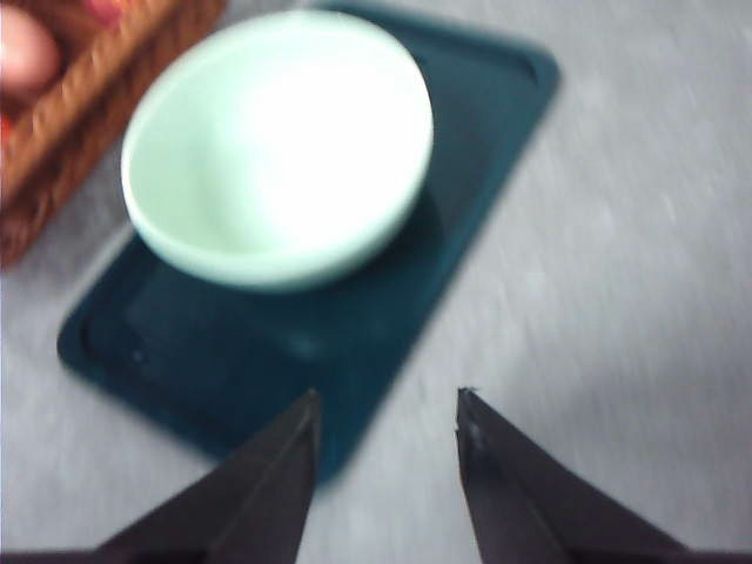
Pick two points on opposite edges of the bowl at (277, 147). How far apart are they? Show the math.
Physical size ≈ 13.2 cm
Opposite edges: (122, 161), (432, 141)
Size in pixels = √((432 - 122)² + (161 - 141)²) = 311 px
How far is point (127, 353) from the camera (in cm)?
25.9
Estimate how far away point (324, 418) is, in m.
0.23
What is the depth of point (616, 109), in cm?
27.5
